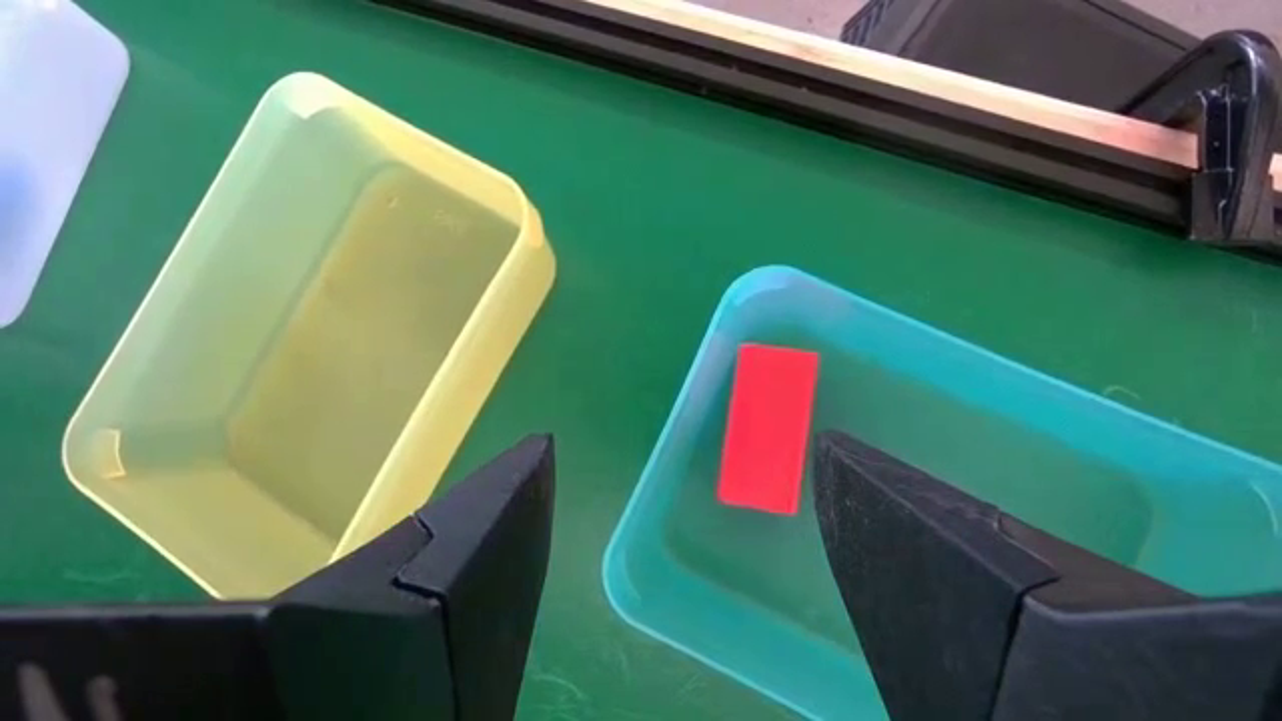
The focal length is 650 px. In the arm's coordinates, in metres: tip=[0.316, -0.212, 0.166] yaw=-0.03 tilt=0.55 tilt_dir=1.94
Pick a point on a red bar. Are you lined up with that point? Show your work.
Red bar: pixel (768, 425)
Where the gripper would land: (752, 450)
Offset right in the picture ≈ 0.007 m
Offset up in the picture ≈ 0.010 m
Picture right, in the arm's axes = (cos(yaw), sin(yaw)) = (cos(-0.03), sin(-0.03)) = (1.000, -0.030)
Picture up, in the arm's axes = (-sin(yaw), cos(yaw)) = (0.030, 1.000)
Move = offset right · picture right + offset up · picture up = 0.007 · (1.000, -0.030) + 0.010 · (0.030, 1.000) = (0.007, 0.010) m
Goal = tip + move = (0.316, -0.212) + (0.007, 0.010) = (0.323, -0.202) m
Length of the move = √(0.007² + 0.010²) = 0.012 m
Lined up (within 0.02 m)? 0.012 < 0.02, so yes
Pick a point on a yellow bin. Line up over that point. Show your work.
Yellow bin: pixel (301, 381)
Where the gripper would land: (752, 450)
Offset right in the picture ≈ -0.226 m
Offset up in the picture ≈ 0.032 m
Picture right, in the arm's axes = (cos(yaw), sin(yaw)) = (cos(-0.03), sin(-0.03)) = (1.000, -0.030)
Picture up, in the arm's axes = (-sin(yaw), cos(yaw)) = (0.030, 1.000)
Move = offset right · picture right + offset up · picture up = -0.226 · (1.000, -0.030) + 0.032 · (0.030, 1.000) = (-0.225, 0.039) m
Goal = tip + move = (0.316, -0.212) + (-0.225, 0.039) = (0.091, -0.173) m
Length of the move = √((-0.225)² + 0.039²) = 0.228 m
Lined up before the move (within 0.02 m)? 0.228 ≥ 0.02, so no
